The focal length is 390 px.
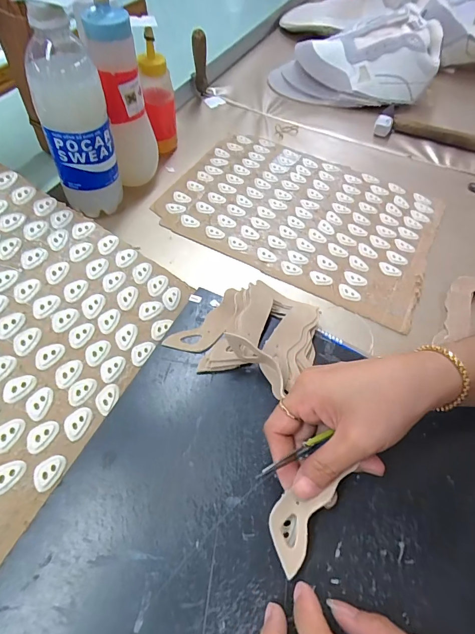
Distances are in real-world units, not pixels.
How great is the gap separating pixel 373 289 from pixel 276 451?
0.236 m

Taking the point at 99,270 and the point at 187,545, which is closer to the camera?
the point at 187,545

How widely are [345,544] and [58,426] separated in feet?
0.750

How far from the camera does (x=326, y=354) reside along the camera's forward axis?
34.5 cm

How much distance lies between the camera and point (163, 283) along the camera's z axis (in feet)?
1.281

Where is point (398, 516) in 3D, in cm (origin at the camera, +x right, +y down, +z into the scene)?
(11.5, 14.2, 27.6)

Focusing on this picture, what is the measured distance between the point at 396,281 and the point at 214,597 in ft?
1.128

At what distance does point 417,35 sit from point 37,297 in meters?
0.687

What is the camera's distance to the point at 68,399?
1.036ft

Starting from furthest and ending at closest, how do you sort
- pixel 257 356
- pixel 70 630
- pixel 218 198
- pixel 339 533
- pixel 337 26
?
pixel 337 26 > pixel 218 198 > pixel 257 356 > pixel 339 533 > pixel 70 630

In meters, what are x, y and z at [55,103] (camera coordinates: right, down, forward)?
(-0.165, -0.194, 0.353)

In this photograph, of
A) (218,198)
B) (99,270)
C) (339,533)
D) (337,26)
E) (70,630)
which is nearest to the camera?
(70,630)

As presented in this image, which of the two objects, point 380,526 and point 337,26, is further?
point 337,26

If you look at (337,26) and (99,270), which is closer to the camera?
(99,270)

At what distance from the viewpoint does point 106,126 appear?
1.267 ft

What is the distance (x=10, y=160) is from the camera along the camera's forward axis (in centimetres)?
47.3

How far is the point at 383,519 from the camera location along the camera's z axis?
275 mm

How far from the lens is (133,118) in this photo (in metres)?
0.434

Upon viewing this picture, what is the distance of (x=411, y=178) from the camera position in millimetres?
550

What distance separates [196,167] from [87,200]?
0.154m

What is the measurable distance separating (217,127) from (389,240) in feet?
1.025

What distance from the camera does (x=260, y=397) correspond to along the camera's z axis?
1.046ft

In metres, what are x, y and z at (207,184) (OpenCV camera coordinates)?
(-0.039, -0.171, 0.504)
